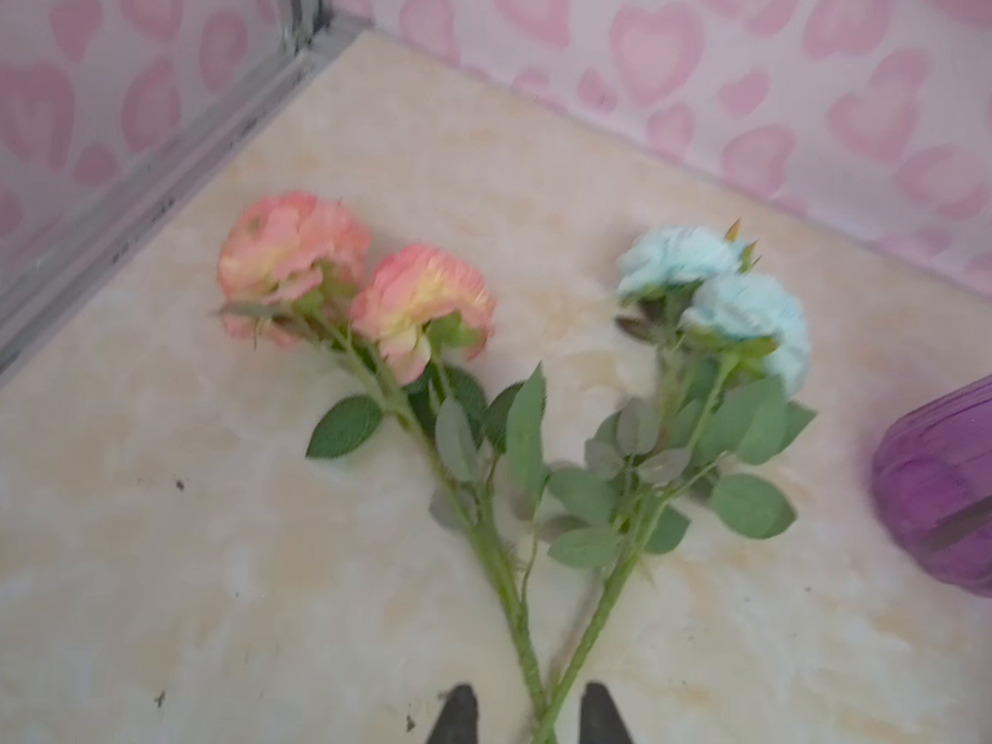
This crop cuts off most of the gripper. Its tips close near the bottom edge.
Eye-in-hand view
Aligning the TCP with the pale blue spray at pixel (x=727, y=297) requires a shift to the right.
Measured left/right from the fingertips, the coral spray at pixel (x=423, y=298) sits 0.047 m to the left.
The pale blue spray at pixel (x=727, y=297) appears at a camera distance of 0.310 m.
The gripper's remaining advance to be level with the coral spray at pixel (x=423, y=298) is 0.210 m.
